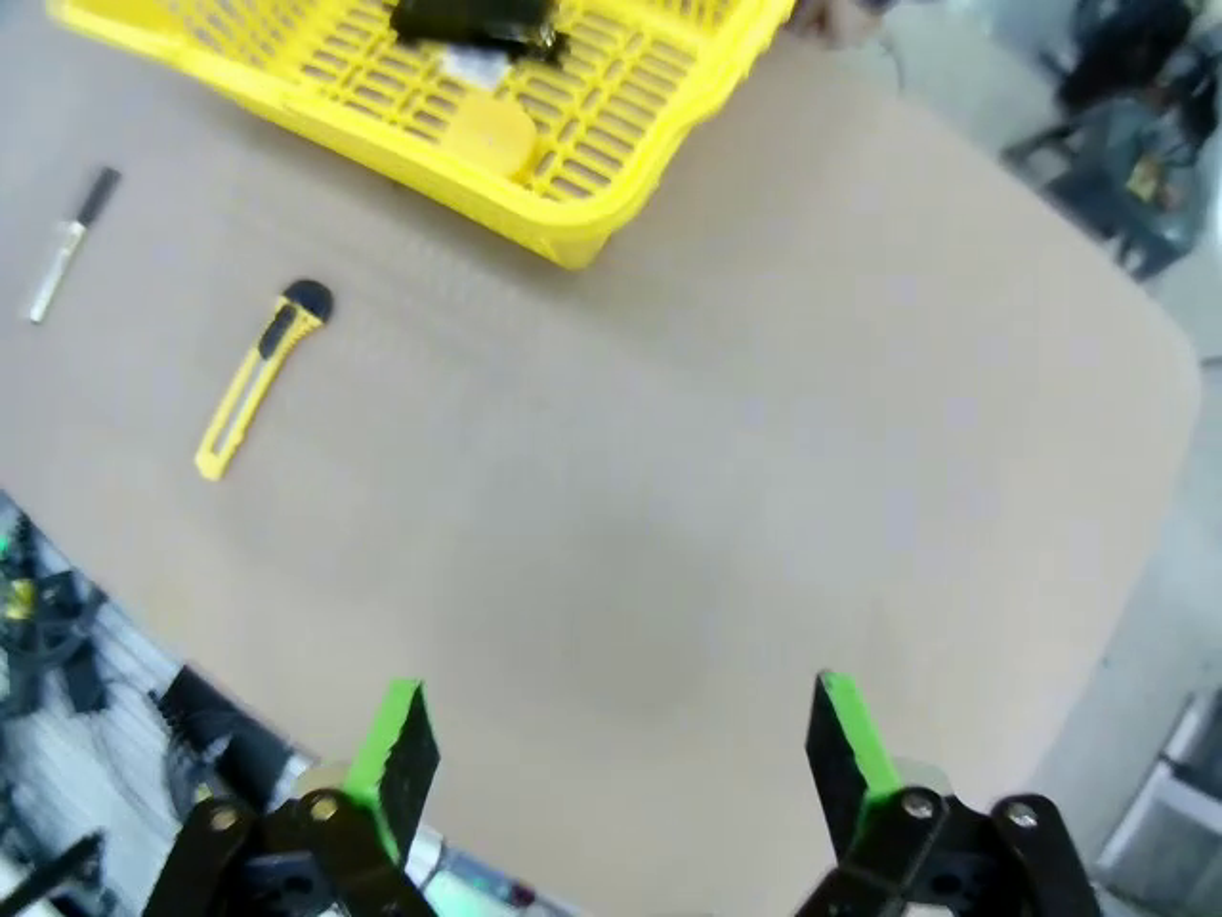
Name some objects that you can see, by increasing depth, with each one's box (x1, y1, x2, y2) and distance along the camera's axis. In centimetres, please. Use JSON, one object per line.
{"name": "yellow round object", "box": [439, 92, 537, 178], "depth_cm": 37.2}
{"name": "yellow plastic basket", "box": [50, 0, 792, 269], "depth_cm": 39.3}
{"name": "yellow utility knife", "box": [195, 279, 332, 481], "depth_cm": 39.4}
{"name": "black plastic object", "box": [74, 166, 120, 227], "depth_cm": 39.9}
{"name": "black plastic object", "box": [153, 667, 292, 810], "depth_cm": 53.8}
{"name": "black plastic object", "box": [61, 642, 107, 714], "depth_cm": 53.8}

